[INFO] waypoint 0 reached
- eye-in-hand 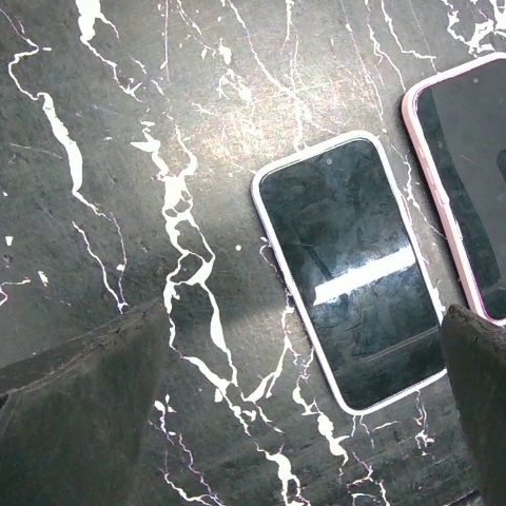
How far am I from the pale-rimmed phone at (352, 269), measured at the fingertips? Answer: 10.9 cm
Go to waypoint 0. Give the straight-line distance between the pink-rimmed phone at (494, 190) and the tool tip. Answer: 17.1 cm
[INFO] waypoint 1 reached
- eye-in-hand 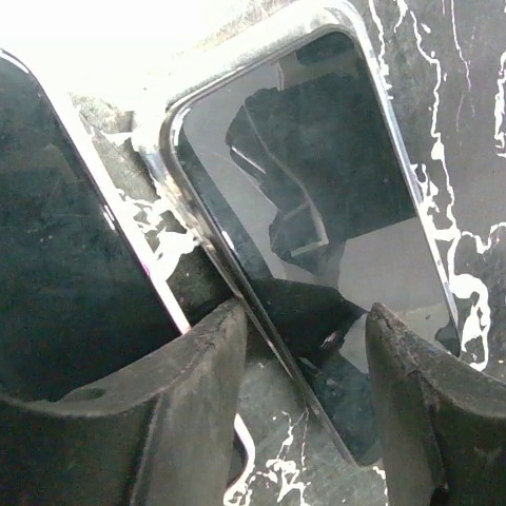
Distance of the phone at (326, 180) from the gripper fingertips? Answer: 4.3 cm
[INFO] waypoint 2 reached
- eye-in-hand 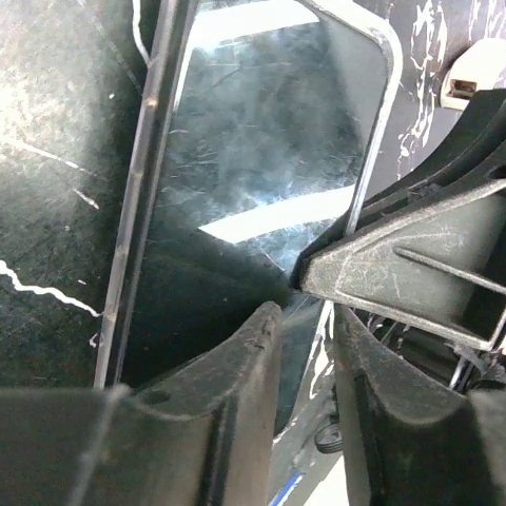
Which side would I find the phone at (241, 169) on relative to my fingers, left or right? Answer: left
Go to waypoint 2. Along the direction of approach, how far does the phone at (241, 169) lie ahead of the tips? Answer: 2.2 cm
